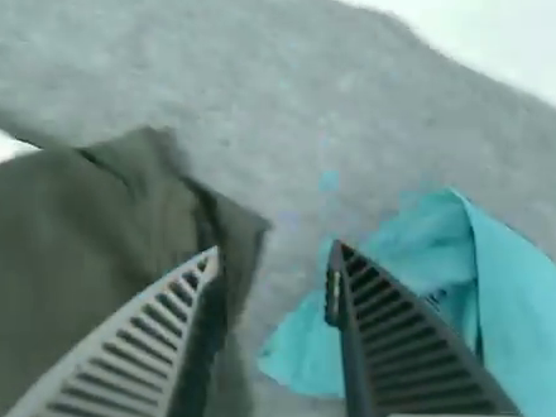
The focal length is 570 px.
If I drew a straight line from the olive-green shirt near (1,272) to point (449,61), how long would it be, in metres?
It's about 0.269m.

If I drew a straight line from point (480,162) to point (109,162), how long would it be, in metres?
It's about 0.207m.

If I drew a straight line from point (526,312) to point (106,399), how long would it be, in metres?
It's about 0.256m.

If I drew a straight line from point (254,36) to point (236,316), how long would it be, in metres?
It's about 0.161m.

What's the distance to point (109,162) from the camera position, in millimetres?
Roughly 292mm.

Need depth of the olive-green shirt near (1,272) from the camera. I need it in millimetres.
Looks like 242mm.

